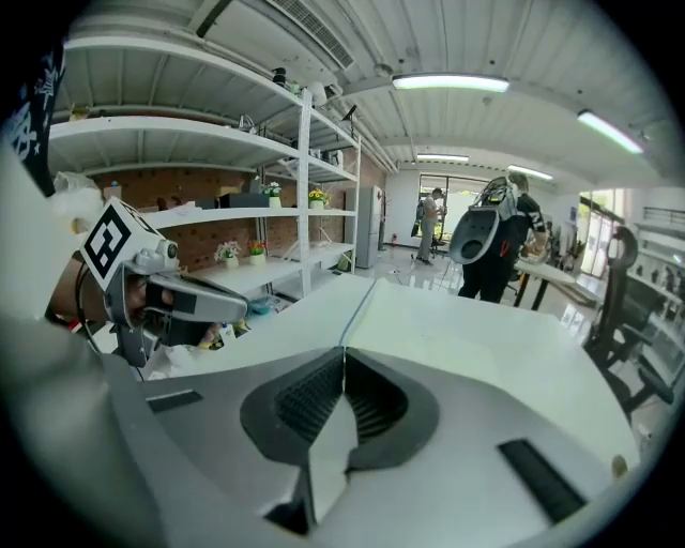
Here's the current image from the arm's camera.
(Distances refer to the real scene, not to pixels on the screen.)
Query: Between the spot at pixel <302, 257> and the spot at pixel <345, 318>, what's the distance? Reply in plain English.
Result: approx 1.0 m
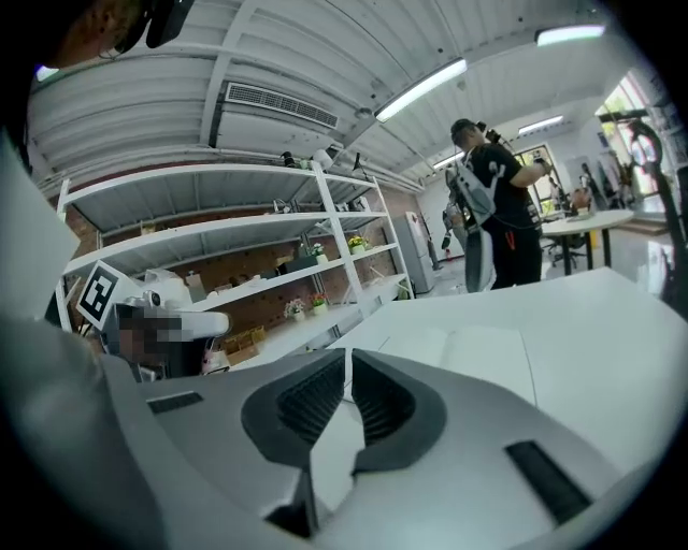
Query: Between the spot at pixel <241, 192> and the spot at pixel <272, 133>, what's the distance? Reply in plain English.
Result: approx 0.8 m
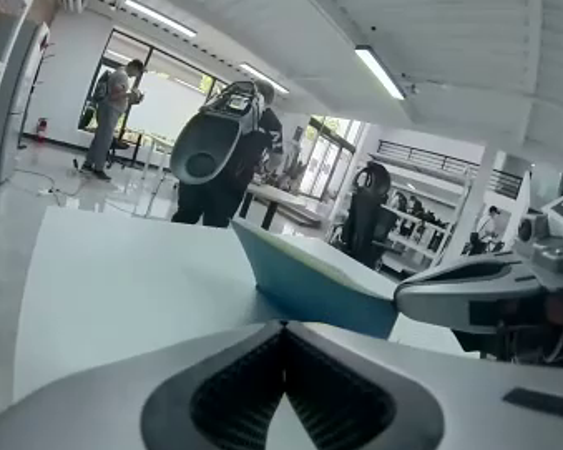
Query: Between the spot at pixel <160, 60> and the spot at pixel <140, 128>, what's the distance? Reply in plain English.
Result: approx 1.4 m
